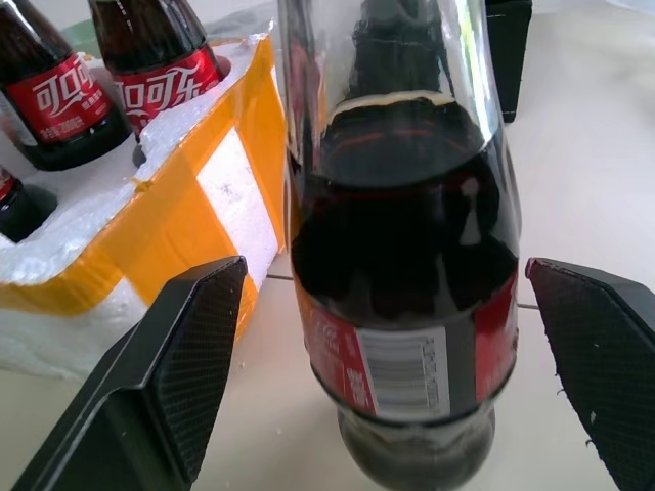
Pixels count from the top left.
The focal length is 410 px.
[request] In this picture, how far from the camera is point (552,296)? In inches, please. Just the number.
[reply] 3.5
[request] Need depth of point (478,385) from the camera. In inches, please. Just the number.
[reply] 3.5
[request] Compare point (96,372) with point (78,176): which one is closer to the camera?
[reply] point (96,372)
